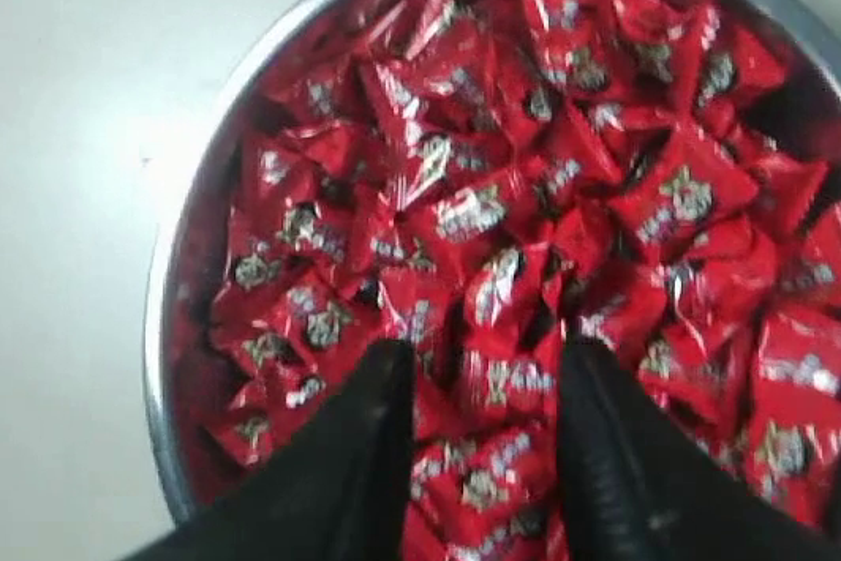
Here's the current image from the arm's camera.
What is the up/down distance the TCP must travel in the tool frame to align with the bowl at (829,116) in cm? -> up 1.7 centimeters
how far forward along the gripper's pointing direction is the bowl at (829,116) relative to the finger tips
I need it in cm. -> 9.5 centimeters
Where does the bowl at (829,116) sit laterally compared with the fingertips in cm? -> right 9.0 centimeters
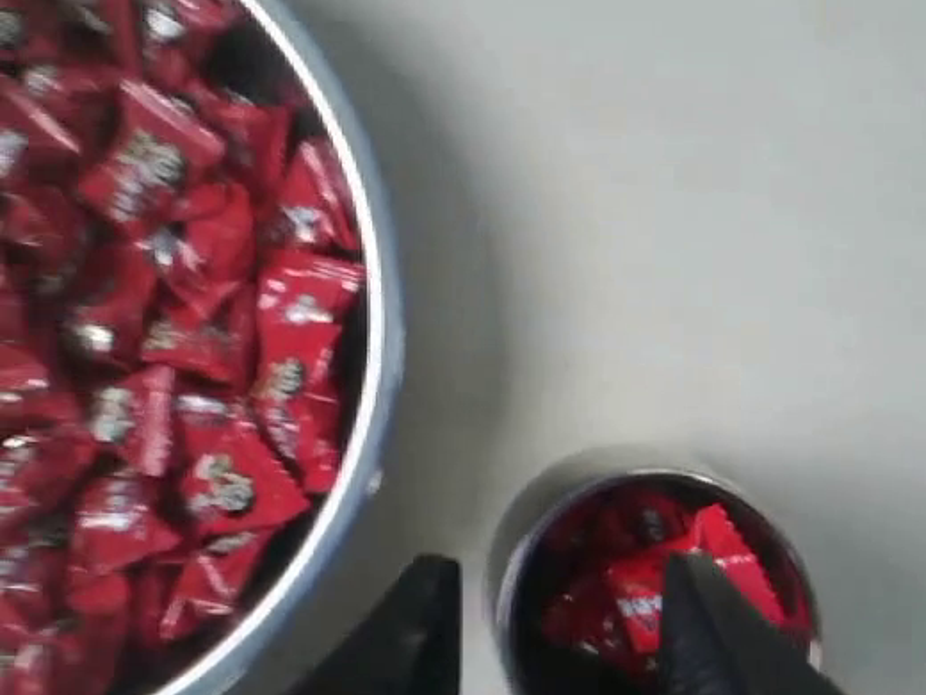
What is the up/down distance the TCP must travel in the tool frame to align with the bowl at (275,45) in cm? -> up 7.4 centimeters
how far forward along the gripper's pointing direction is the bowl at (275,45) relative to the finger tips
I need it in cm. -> 13.3 centimeters
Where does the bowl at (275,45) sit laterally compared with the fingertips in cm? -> left 7.0 centimeters
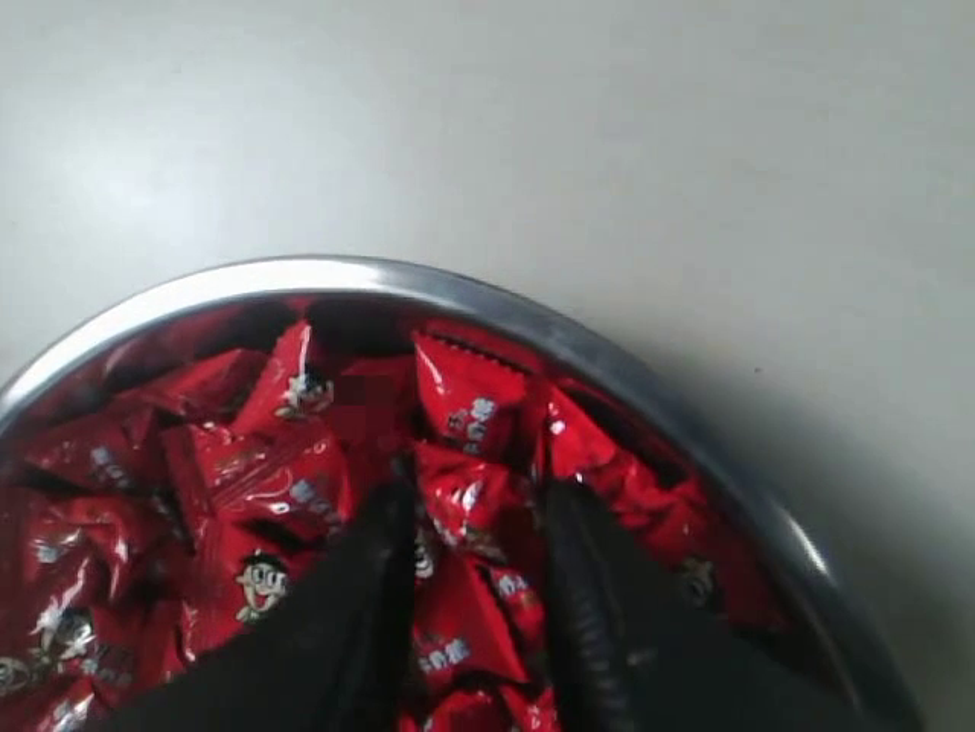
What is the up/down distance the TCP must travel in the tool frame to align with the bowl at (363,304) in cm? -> up 2.5 centimeters
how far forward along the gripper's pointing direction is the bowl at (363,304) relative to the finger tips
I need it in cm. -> 4.3 centimeters
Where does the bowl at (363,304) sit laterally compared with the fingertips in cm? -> left 2.4 centimeters
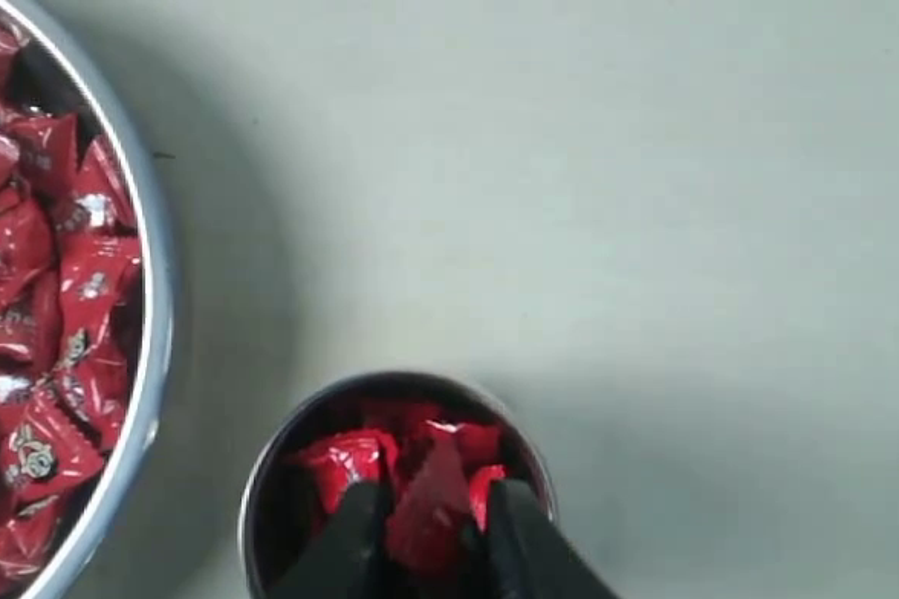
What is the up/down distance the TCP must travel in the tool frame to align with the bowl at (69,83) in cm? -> up 6.4 centimeters
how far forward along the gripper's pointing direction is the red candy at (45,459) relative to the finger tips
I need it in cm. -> 8.6 centimeters
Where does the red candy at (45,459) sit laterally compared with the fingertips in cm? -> left 10.9 centimeters
